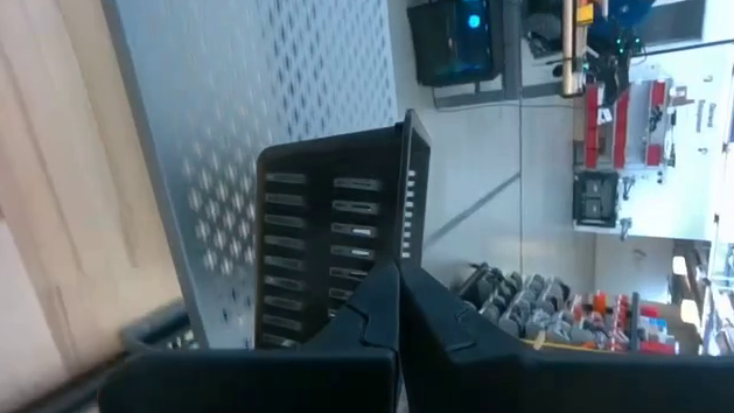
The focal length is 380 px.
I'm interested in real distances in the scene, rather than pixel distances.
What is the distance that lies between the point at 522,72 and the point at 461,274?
154.9 cm

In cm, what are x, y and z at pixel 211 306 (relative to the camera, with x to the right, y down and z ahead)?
(-7.8, 5.0, 18.9)

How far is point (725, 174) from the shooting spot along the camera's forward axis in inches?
190.99

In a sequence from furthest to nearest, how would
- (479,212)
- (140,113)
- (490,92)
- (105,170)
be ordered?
(479,212) → (490,92) → (105,170) → (140,113)

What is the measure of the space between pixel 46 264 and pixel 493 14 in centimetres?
232.3

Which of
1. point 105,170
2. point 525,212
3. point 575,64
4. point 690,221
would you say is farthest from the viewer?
point 690,221

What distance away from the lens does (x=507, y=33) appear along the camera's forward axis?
2157mm

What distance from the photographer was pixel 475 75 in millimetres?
2242

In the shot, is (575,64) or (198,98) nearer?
(198,98)

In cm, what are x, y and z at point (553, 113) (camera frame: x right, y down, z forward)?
(254.2, -126.0, 512.5)

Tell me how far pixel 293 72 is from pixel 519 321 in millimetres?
2490

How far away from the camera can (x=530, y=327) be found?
2.297 metres

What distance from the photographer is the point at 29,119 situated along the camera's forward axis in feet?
0.761

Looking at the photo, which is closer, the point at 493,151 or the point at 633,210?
the point at 493,151

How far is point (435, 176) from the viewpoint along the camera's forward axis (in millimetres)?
2601

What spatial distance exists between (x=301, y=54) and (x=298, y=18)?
0.021 meters

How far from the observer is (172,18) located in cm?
16.7

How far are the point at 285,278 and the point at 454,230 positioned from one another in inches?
111.96

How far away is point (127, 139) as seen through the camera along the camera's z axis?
0.911ft

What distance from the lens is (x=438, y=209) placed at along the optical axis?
2638mm

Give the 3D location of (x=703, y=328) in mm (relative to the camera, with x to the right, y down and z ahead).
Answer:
(4680, 1696, 5199)

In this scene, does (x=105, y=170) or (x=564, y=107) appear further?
(x=564, y=107)

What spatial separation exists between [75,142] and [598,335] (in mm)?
2612
